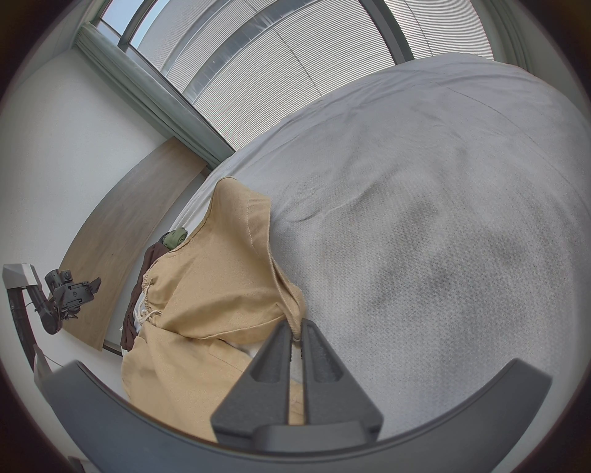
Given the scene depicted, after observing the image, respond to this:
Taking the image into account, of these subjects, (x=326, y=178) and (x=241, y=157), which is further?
(x=241, y=157)

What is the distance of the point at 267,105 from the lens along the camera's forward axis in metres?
0.91

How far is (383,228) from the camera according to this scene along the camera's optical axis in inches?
3.96

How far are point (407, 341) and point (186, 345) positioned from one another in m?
0.19

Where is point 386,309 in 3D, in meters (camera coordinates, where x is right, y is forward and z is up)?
(0.049, 0.074, -0.039)

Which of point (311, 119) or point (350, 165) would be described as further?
point (311, 119)

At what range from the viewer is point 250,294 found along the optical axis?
0.387ft

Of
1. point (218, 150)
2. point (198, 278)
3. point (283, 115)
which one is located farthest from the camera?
point (218, 150)

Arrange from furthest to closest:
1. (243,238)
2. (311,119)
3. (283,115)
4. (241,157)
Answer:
1. (283,115)
2. (241,157)
3. (311,119)
4. (243,238)

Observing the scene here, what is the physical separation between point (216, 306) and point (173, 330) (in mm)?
89

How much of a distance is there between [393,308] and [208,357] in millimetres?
154

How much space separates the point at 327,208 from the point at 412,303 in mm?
104

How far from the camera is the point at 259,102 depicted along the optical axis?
89.6cm

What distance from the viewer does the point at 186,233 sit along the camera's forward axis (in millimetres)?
491

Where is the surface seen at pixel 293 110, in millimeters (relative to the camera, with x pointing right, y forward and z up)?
(-10, 933, 877)

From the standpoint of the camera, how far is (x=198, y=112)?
0.93 meters

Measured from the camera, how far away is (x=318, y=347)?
0.06 m

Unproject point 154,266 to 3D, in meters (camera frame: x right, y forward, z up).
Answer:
(-0.361, 0.324, -0.076)

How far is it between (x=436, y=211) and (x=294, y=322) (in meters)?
0.11

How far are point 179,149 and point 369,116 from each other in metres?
1.42

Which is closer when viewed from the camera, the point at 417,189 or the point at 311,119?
the point at 417,189

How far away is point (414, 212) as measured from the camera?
0.09m

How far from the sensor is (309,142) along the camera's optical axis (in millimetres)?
289
